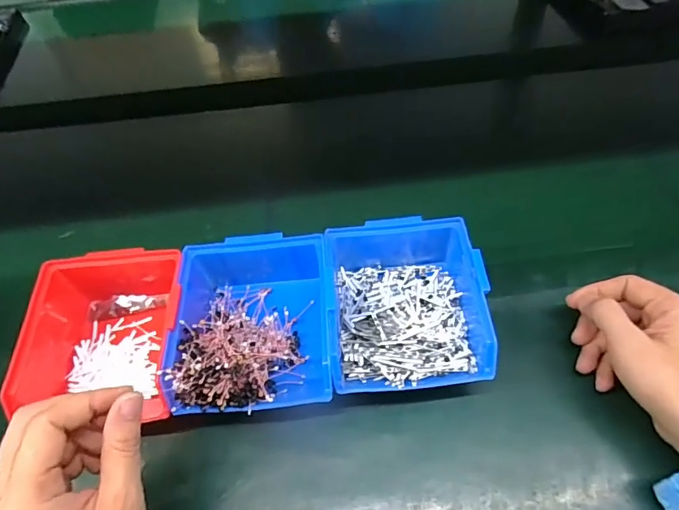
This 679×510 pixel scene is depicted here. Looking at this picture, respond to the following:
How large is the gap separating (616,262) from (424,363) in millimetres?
212

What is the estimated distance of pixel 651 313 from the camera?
328 mm

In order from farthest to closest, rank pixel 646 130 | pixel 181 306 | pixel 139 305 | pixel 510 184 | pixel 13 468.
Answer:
pixel 646 130 → pixel 510 184 → pixel 139 305 → pixel 181 306 → pixel 13 468

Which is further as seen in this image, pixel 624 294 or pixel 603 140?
pixel 603 140

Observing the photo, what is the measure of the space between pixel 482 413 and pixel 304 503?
6.06 inches

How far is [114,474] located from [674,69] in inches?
32.20

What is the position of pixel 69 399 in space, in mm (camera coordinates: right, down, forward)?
(-157, 84, 269)

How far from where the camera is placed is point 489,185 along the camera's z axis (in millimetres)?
644

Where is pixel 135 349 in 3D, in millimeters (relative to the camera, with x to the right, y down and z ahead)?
(-180, 83, 406)

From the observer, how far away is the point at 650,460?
12.63 inches

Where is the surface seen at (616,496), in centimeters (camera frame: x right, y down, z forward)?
(19.9, 17.3, 31.7)

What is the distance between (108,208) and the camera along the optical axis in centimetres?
100.7

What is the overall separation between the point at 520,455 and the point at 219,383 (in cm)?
23.3

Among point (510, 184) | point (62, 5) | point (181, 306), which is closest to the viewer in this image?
point (181, 306)

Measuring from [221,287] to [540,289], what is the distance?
0.30m

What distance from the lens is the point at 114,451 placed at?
26.5cm

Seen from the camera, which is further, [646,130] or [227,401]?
[646,130]

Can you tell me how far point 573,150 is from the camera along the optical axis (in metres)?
0.78

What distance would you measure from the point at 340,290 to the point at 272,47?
947 mm

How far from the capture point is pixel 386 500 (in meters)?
0.33

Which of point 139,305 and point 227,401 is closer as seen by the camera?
point 227,401

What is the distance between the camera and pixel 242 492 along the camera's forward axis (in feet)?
1.14

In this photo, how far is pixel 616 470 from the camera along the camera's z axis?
1.066 feet
